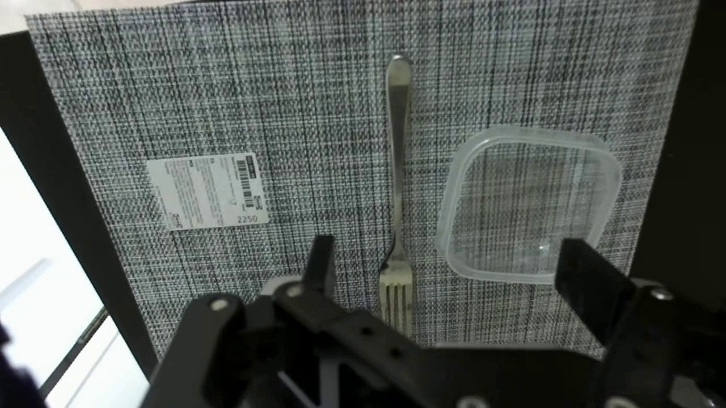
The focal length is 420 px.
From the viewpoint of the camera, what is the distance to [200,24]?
20.1 cm

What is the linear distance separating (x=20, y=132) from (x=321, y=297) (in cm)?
21.2

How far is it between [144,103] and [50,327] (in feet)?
2.496

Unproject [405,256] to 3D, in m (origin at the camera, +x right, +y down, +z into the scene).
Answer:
(0.025, 0.032, 0.260)

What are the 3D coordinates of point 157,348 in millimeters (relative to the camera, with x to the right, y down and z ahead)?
(-145, 100, 292)

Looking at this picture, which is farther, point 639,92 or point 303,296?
point 639,92

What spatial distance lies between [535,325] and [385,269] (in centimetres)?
12.0

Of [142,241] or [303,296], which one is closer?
[303,296]

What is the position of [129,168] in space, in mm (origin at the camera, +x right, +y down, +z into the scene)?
(-132, -21, 232)

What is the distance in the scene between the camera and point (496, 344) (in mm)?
301

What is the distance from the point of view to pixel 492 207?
0.251 meters

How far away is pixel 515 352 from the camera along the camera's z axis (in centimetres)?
9.5

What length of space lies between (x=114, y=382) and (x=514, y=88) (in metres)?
0.826

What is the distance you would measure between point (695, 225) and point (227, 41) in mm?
296

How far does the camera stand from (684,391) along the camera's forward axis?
280mm

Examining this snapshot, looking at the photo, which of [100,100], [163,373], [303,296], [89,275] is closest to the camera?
[163,373]

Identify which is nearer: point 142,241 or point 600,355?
point 142,241

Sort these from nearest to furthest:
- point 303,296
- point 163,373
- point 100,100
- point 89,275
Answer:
point 163,373
point 303,296
point 100,100
point 89,275

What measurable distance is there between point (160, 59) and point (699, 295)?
1.209ft

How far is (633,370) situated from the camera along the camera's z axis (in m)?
0.079

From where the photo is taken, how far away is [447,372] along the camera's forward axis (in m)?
0.077

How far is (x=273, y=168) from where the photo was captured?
235 mm

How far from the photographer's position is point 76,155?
227 mm
